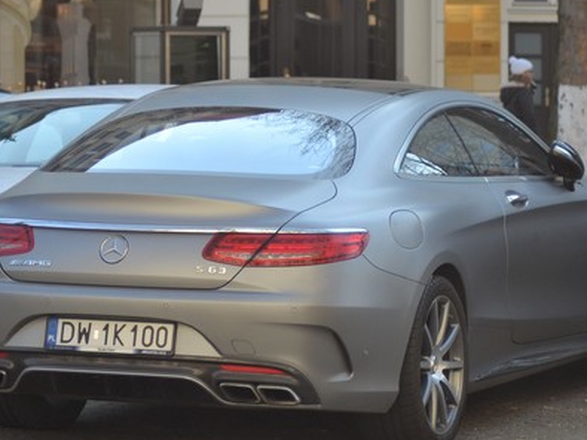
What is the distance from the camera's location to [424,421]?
299 inches

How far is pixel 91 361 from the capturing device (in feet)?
23.8

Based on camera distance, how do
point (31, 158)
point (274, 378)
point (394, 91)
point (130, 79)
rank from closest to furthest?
1. point (274, 378)
2. point (394, 91)
3. point (31, 158)
4. point (130, 79)

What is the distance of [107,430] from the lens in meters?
8.34

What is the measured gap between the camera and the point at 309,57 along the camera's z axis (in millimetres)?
28680

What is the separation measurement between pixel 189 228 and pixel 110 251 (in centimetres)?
31

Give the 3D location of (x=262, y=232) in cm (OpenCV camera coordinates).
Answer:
(-11, 4, 715)

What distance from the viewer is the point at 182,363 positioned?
7.15 meters

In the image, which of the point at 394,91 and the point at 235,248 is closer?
the point at 235,248

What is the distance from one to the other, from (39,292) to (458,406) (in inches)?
67.5

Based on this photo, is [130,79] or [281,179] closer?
[281,179]

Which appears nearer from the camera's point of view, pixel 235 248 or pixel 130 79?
pixel 235 248

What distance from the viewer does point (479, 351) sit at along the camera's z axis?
8224 mm

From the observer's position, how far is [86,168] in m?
7.86

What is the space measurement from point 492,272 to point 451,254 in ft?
1.71

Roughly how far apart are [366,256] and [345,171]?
483 mm

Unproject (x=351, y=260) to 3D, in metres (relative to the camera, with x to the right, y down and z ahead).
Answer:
(0.21, 0.14, 7.22)

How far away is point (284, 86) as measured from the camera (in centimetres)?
856

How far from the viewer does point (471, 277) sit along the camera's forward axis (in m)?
8.07

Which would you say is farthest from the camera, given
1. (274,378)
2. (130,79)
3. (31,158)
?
(130,79)

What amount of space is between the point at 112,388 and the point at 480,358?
169 centimetres

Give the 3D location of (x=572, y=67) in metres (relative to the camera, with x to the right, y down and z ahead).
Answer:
(2.45, -1.33, 17.85)

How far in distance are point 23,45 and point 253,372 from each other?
20.0 m
